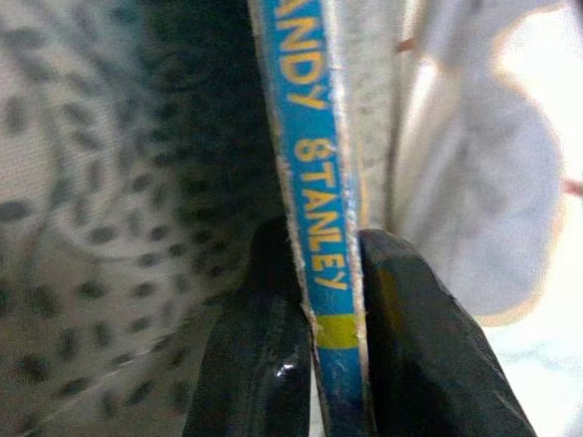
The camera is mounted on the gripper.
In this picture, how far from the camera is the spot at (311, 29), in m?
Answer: 0.057 metres
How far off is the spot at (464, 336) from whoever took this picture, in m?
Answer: 0.061 metres
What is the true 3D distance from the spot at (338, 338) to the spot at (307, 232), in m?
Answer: 0.018 metres
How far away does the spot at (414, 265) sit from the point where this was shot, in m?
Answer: 0.072 metres
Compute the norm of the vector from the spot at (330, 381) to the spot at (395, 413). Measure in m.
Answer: 0.011 metres
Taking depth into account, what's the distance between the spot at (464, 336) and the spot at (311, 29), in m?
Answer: 0.051 metres
